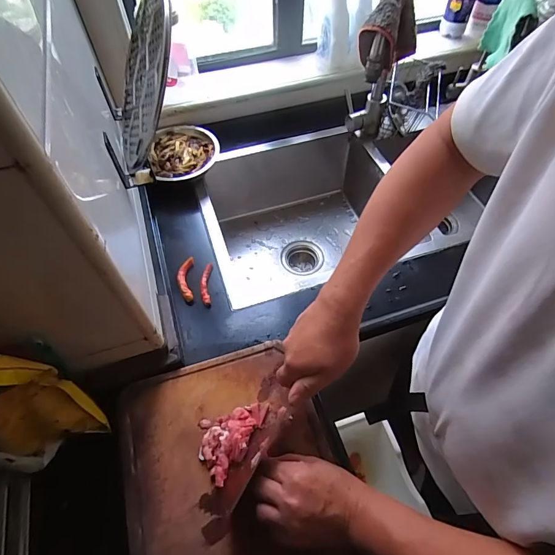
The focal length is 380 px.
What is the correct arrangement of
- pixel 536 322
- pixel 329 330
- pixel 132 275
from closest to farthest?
1. pixel 536 322
2. pixel 329 330
3. pixel 132 275

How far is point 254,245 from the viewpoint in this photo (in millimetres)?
989

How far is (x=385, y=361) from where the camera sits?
2.974ft

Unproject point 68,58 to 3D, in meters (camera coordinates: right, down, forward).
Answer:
(-0.337, -0.354, 0.602)

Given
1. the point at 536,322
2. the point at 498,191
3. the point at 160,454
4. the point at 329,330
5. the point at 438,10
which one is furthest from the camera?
the point at 438,10

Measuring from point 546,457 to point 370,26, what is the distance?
59.8 centimetres

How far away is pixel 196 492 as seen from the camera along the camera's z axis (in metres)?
0.49

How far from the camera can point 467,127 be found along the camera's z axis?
352 millimetres

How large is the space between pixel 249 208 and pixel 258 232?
0.07m

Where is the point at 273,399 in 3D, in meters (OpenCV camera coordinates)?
(-0.005, 0.177, 0.548)

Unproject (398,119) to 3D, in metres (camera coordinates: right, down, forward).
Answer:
(0.285, -0.372, 0.880)

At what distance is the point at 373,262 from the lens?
0.41 m

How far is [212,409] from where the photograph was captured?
1.780 feet

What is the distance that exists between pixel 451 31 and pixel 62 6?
0.89 meters

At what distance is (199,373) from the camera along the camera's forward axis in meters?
0.57

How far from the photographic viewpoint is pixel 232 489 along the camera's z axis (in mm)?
487

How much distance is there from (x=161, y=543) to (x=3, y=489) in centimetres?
21.6

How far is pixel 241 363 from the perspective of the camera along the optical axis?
22.77 inches

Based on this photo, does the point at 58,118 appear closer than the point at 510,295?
No

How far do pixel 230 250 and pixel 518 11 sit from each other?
29.65 inches

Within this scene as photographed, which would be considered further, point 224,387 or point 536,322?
point 224,387

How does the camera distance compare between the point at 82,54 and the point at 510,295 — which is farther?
the point at 82,54

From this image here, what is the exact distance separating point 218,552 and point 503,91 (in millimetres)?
569
